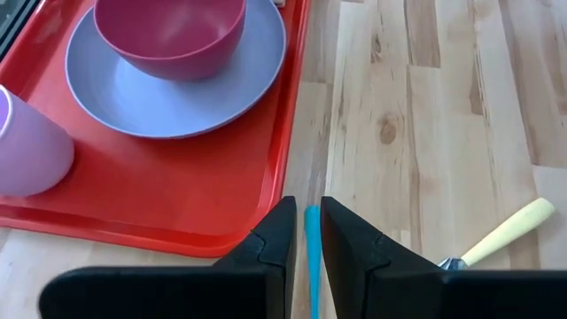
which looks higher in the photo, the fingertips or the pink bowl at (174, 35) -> the pink bowl at (174, 35)
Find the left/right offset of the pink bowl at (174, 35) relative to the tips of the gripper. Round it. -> 6 inches left
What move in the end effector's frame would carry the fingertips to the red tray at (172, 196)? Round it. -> 5 inches left, 3 inches down, 7 inches forward
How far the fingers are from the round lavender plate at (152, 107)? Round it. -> around 11 inches
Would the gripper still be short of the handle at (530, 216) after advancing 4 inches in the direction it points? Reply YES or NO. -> YES
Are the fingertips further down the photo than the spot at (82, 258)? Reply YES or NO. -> NO
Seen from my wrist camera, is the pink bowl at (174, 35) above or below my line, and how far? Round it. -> 3 inches up
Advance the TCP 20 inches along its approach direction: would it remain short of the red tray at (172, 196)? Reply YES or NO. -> NO
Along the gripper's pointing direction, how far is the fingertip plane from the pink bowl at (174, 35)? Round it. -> around 11 inches
